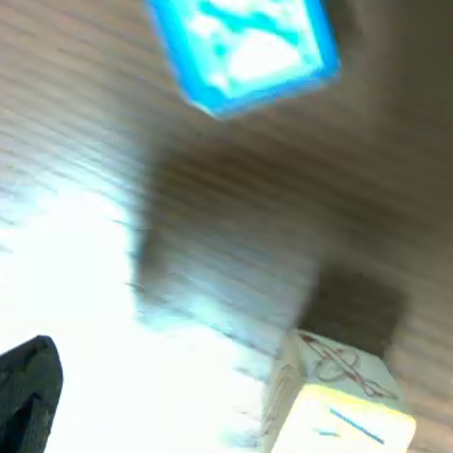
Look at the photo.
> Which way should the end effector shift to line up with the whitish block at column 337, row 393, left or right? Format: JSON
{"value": "right"}
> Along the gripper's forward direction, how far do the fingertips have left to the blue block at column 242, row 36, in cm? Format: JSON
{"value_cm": 2}
